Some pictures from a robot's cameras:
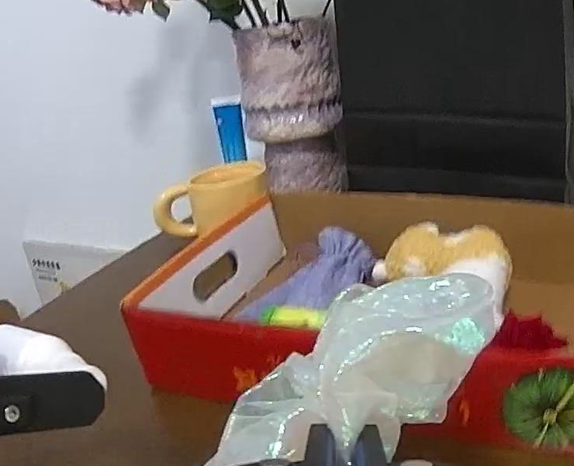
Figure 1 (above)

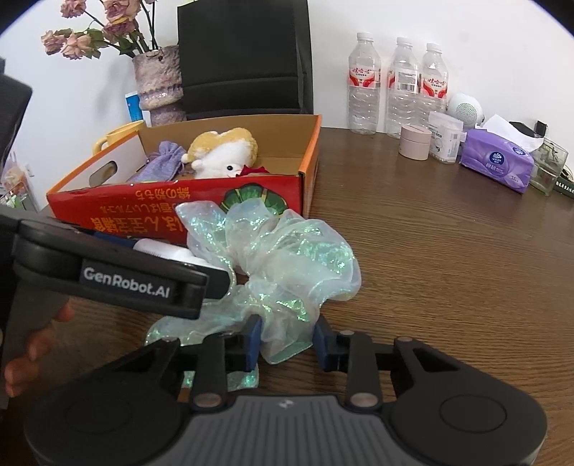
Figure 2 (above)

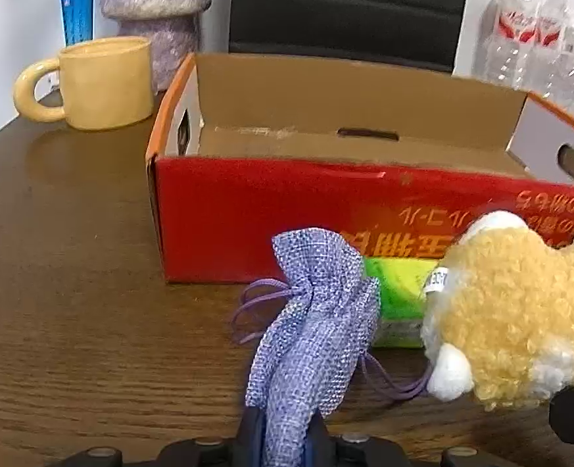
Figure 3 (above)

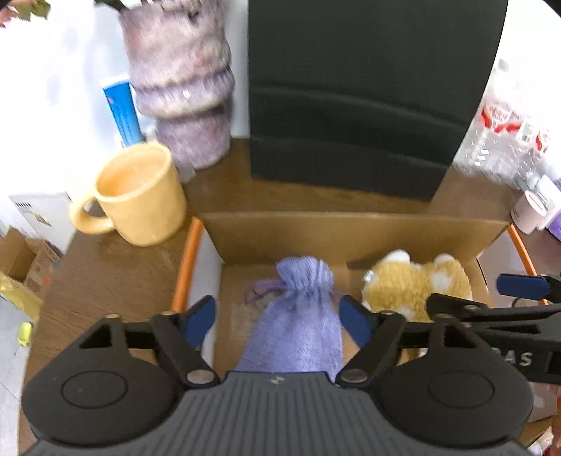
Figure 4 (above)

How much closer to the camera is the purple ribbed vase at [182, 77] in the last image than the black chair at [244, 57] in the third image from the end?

14.7 centimetres

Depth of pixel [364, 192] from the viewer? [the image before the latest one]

22.5 centimetres

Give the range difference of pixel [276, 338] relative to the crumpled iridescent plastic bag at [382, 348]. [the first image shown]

19.5 centimetres

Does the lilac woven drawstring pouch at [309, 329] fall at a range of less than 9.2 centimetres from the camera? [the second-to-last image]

nope

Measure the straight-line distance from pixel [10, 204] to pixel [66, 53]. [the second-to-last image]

20.8 centimetres

